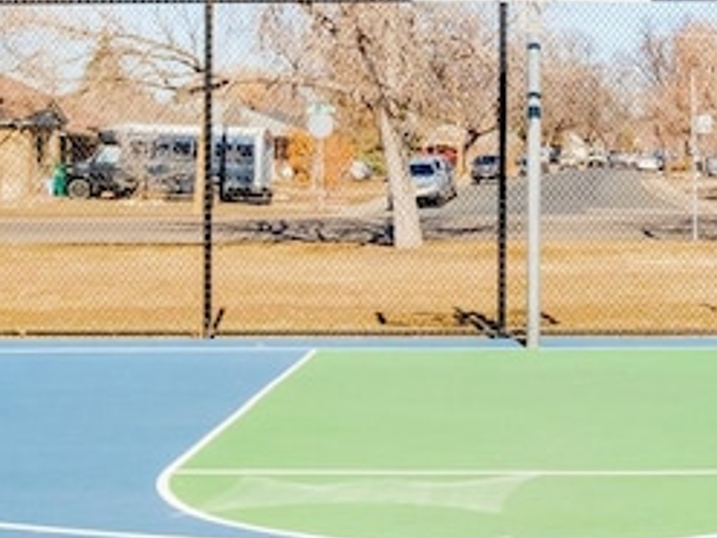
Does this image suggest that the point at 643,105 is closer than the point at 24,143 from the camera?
Yes

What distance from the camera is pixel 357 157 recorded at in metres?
69.9

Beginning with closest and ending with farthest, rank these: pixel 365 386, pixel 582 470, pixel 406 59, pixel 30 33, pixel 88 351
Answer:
pixel 582 470 < pixel 365 386 < pixel 88 351 < pixel 406 59 < pixel 30 33

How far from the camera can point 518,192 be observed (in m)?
46.2

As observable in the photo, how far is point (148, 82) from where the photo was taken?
26674 millimetres

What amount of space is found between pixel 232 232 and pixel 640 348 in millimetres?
20667

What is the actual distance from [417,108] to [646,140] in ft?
114

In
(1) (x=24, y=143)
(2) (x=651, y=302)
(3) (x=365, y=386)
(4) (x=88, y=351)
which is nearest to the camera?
(3) (x=365, y=386)

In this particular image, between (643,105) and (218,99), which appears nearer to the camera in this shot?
(218,99)

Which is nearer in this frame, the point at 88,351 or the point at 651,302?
the point at 88,351

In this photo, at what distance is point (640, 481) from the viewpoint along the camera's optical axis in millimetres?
8574

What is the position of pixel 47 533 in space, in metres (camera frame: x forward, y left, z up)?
(7.86, 1.49, -1.27)

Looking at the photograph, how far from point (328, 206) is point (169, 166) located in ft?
21.9

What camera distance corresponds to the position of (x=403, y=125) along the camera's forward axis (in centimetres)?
2757

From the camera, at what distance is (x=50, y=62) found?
90.6ft

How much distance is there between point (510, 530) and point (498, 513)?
343 millimetres

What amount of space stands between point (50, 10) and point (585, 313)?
44.7 feet

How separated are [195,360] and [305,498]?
5.61m

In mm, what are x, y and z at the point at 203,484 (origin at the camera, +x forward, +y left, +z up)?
(8820, 840, -1182)

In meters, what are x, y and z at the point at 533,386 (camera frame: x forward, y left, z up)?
(12.00, -1.35, -0.91)

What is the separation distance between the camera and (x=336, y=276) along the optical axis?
22.7 metres

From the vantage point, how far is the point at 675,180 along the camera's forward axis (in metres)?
64.8

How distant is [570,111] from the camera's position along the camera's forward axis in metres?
36.5
